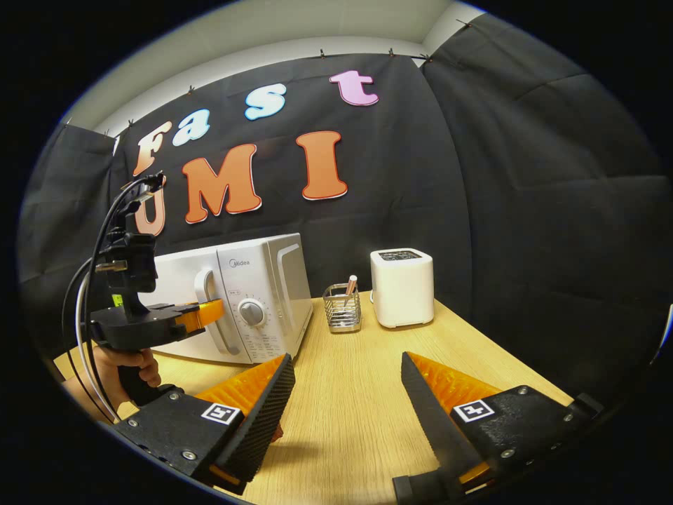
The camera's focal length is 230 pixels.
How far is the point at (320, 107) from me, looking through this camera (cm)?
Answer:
72.5 cm
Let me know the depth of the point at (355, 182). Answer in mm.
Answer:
764 mm
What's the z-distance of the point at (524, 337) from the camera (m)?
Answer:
0.545 m
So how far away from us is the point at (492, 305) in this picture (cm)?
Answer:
70.2 cm
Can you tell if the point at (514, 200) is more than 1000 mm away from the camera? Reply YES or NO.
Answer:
NO
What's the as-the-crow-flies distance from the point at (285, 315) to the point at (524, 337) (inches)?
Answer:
32.2 in
